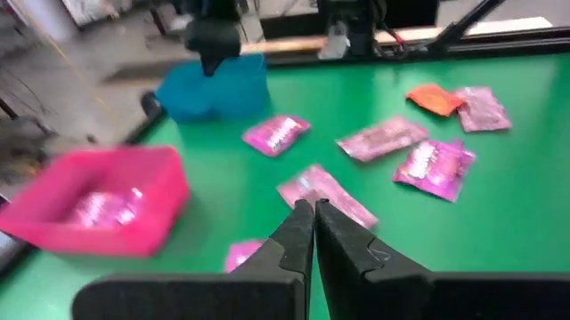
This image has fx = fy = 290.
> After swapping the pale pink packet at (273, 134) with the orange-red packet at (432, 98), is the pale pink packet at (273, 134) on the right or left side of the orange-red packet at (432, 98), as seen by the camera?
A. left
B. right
B
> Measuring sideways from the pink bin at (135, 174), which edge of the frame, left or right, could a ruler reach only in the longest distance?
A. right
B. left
A
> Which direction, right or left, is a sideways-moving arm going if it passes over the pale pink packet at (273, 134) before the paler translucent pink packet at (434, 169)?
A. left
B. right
B
